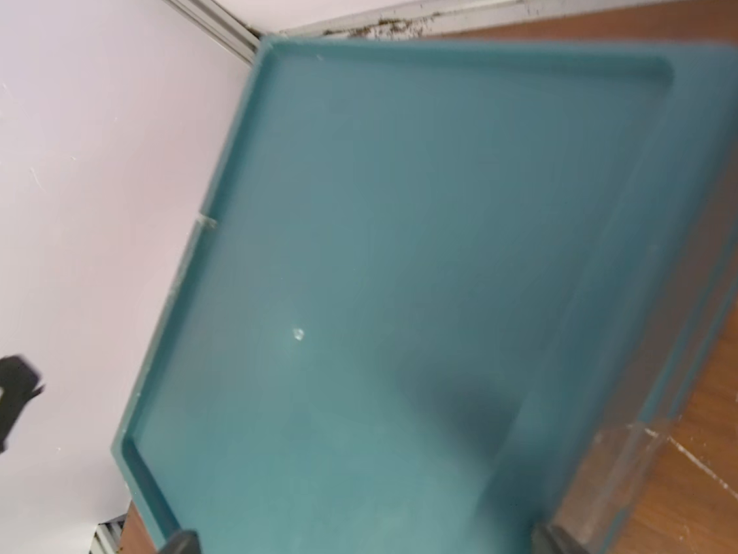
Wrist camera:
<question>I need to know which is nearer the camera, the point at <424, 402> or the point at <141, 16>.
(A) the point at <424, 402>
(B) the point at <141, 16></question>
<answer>A</answer>
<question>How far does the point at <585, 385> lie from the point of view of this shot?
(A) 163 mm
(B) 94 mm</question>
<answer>B</answer>
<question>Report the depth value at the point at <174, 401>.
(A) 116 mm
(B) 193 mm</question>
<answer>B</answer>
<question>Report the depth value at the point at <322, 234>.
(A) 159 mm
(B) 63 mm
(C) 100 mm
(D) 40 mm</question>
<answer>A</answer>
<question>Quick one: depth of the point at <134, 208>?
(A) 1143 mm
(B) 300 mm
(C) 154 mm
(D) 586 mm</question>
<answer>D</answer>
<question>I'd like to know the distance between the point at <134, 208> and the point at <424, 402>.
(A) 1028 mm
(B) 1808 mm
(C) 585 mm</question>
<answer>C</answer>
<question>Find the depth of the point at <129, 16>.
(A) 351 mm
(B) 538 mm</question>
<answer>B</answer>
